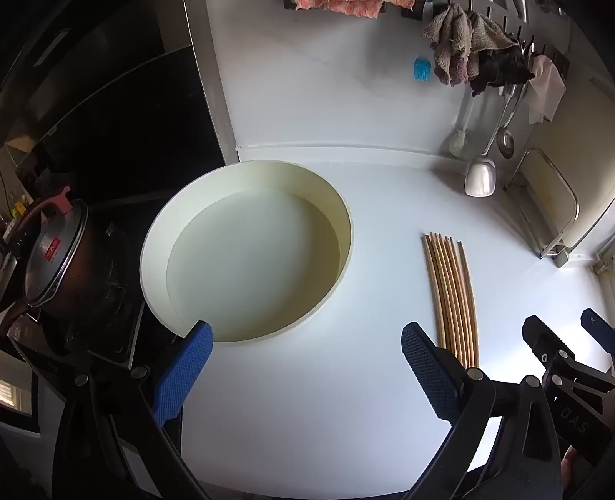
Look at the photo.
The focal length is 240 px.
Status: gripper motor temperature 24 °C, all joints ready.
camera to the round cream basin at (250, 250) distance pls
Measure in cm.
about 33 cm

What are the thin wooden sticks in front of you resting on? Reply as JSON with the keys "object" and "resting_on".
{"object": "wooden sticks", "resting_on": "white counter"}

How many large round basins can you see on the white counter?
One basin.

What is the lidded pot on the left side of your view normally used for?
It is normally used for cooking food on a stove.

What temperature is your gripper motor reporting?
My gripper motor is reporting 24 °C.

